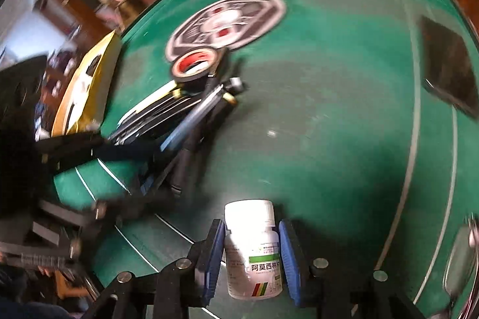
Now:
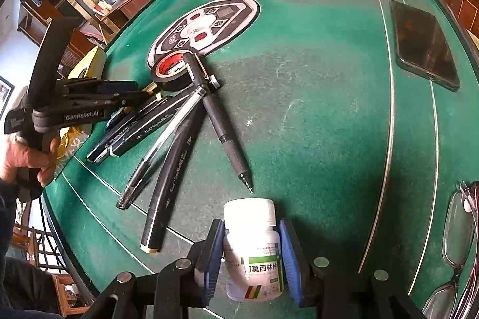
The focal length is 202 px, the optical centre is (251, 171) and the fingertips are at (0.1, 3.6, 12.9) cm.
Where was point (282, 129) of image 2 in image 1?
[303, 141]
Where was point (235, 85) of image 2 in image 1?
[257, 90]
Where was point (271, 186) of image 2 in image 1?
[288, 198]
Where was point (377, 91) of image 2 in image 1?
[400, 111]
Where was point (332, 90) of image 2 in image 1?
[355, 105]
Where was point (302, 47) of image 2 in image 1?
[327, 56]
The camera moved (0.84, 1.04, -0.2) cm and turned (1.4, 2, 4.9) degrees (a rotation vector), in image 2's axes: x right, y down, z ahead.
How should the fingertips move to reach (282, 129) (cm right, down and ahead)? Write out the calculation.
In image 1: (303, 141)
Lens distortion: small
Corrected for the turn = (303, 141) rotated by (-1.4, -2, -4.9) degrees = (293, 142)
Shift in y = 142 - 129 = 13 px
Pixels from centre = 142 - 171 = -29 px
Depth = (focal length × move down - pixels from centre × move ahead) / shift = (202 × 1.04 - (-29) × (-0.2)) / 13 = (210.08 - 5.8) / 13 = 204.28 / 13 = 15.7 cm
Right of the camera = (x - centre x) × depth / focal length = (282 - 251) × 15.7 / 202 = 2.4 cm
Down from the camera = (y - centre y) × depth / focal length = (129 - 171) × 15.7 / 202 = -3.3 cm
Offset = (right, down, depth) - fingertips = (2.4, -3.3, 15.7) - (0.1, 3.6, 12.9) = (2.3, -6.9, 2.8) cm
Would the fingertips close on that exact spot? no
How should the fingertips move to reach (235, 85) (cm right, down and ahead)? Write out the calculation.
In image 1: (257, 90)
Lens distortion: too large to triangulate
Estimated depth ≈ 17.8 cm
Right of the camera ≈ -1.6 cm
Down from the camera ≈ -8.2 cm
Offset = (right, down, depth) - fingertips = (-1.6, -8.2, 17.8) - (0.1, 3.6, 12.9) = (-1.7, -11.8, 4.9) cm
Would the fingertips close on that exact spot? no
